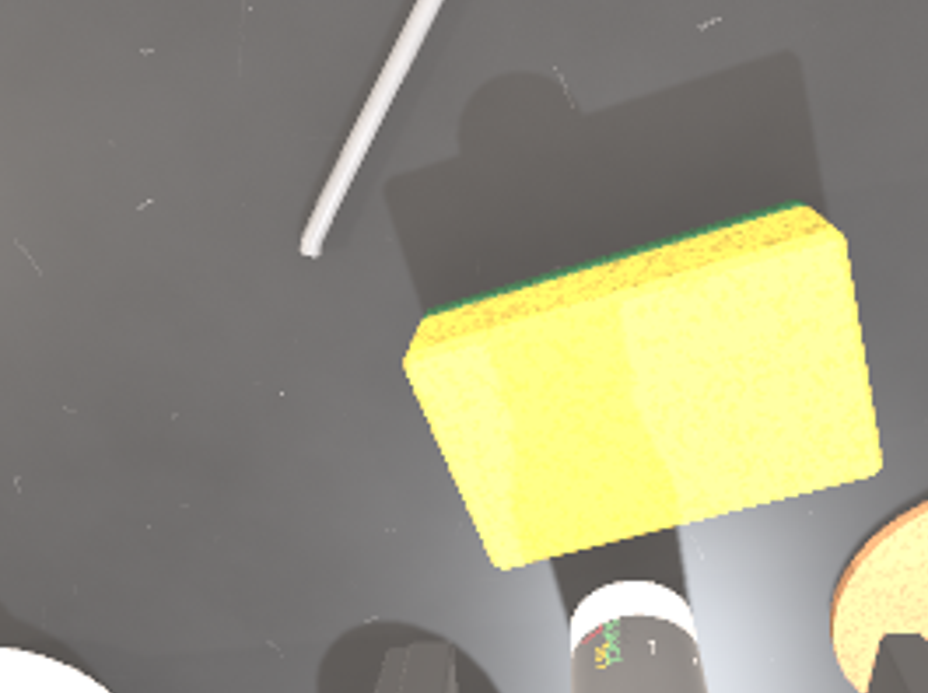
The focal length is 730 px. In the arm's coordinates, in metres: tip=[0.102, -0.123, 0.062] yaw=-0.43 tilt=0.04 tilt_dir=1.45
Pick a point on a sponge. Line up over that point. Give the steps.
Sponge: pixel (653, 386)
Where the gripper would land: (623, 422)
Gap right in the image ~ 0.007 m
Gap up in the image ~ 0.010 m
Image right, in the arm's axes = (cos(yaw), sin(yaw)) = (cos(-0.43), sin(-0.43)) = (0.909, -0.417)
Image up, in the arm's axes = (-sin(yaw), cos(yaw)) = (0.417, 0.909)
Move = gap right * image right + gap up * image up = 0.007 * (0.909, -0.417) + 0.010 * (0.417, 0.909) = (0.011, 0.006) m
Target = tip + move = (0.102, -0.123) + (0.011, 0.006) = (0.113, -0.117) m
Distance to move = sqrt(0.011**2 + 0.006**2) = 0.013 m
Lined up already (within 0.02 m)? 0.013 < 0.02, so yes
